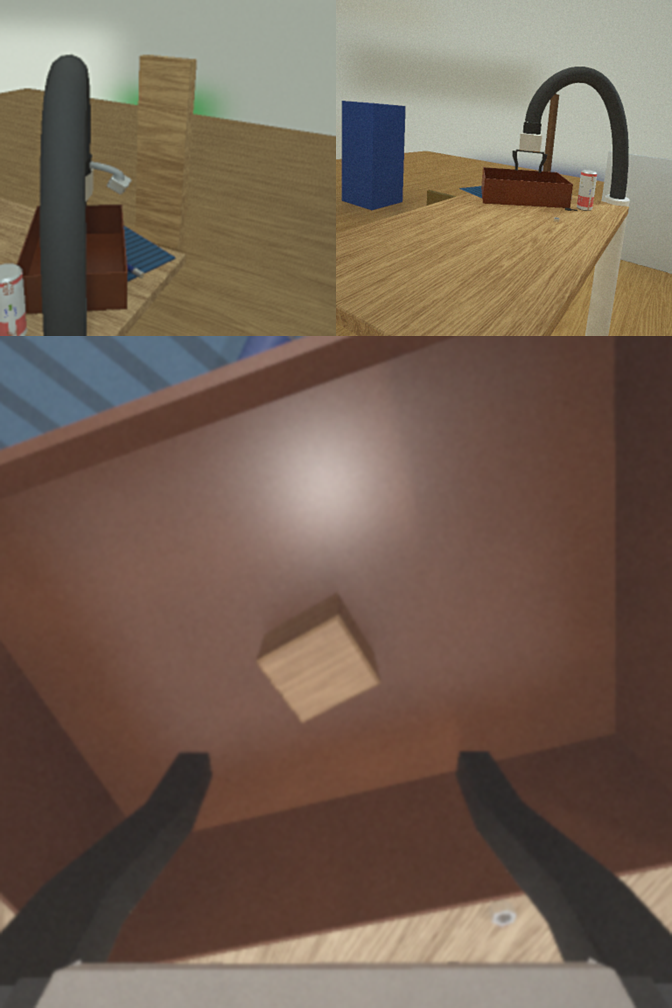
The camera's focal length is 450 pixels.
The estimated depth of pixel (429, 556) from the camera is 0.208 m.
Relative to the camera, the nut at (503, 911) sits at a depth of 0.321 m.
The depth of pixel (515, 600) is 0.218 m.
